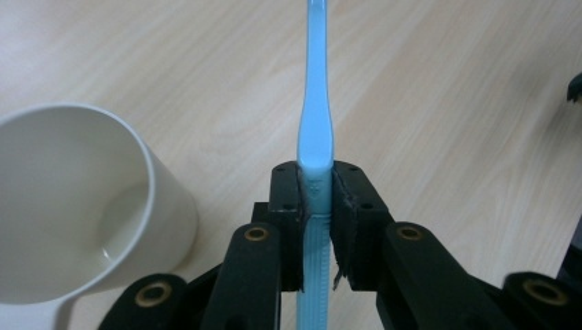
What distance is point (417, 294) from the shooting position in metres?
0.052

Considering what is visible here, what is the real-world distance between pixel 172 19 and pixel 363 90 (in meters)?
0.167

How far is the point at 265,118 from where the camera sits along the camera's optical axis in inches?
8.90

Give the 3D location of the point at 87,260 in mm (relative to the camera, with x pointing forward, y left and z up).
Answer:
(176, 122, -57)

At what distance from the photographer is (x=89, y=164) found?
0.513ft

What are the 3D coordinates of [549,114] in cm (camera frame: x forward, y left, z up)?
(24.7, -21.6, 4.2)

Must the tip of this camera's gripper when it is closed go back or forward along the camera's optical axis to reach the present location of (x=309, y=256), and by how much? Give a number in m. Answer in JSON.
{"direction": "back", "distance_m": 0.020}

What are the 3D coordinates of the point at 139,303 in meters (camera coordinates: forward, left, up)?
(0.053, 0.027, -0.025)

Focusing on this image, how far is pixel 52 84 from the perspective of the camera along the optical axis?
0.222m

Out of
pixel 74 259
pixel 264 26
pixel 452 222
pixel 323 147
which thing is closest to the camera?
pixel 323 147

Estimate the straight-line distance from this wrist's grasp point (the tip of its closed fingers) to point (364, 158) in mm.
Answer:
119

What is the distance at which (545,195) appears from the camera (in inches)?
8.90

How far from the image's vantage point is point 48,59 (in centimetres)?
22.7

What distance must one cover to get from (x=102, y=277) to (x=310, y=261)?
0.072 meters

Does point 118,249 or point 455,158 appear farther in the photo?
point 455,158

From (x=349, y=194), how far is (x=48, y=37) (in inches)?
10.97

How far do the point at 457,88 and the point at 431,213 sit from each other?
11.1cm

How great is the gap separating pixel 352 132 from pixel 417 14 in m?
0.134

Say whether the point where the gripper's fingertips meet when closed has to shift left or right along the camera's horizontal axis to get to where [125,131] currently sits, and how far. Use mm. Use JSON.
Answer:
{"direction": "left", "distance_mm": 79}

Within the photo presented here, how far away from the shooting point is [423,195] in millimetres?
218

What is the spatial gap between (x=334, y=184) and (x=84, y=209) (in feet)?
0.532

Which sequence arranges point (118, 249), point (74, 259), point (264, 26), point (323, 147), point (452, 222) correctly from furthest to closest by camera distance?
point (264, 26) → point (452, 222) → point (118, 249) → point (74, 259) → point (323, 147)

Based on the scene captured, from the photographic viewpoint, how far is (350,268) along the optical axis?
75 millimetres

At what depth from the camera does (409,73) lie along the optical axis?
0.248m

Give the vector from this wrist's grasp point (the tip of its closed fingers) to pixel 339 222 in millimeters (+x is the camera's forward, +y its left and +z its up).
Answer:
(-29, -4, -9)

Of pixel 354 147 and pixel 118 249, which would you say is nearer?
pixel 118 249

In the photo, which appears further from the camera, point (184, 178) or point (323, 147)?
point (184, 178)
